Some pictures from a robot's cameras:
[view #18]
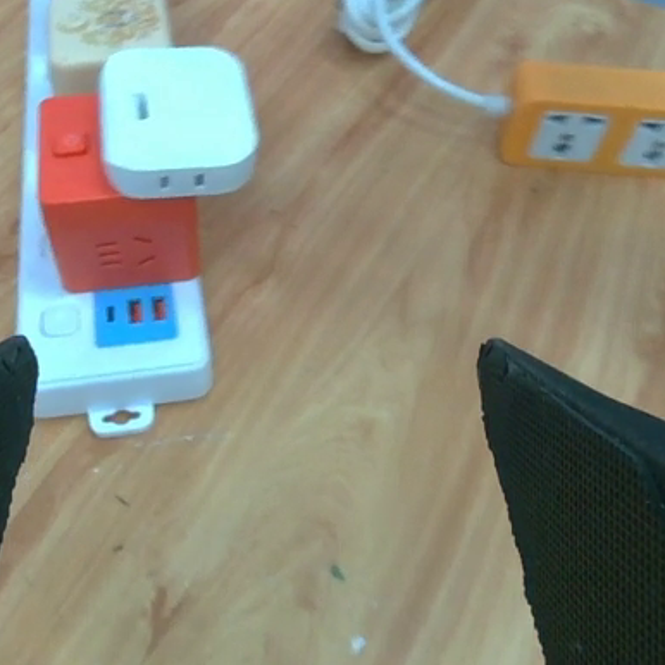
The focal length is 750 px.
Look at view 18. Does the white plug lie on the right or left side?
left
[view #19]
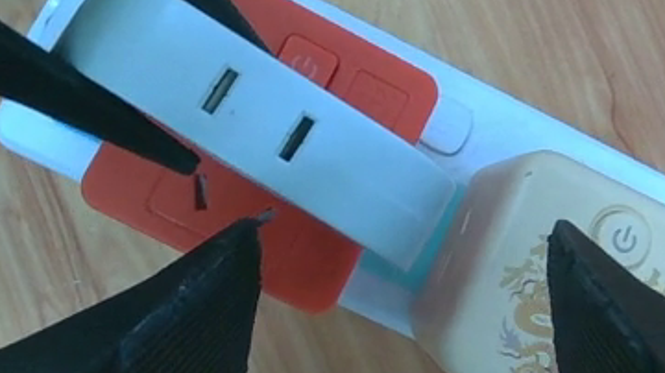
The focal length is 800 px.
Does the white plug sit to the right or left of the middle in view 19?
left
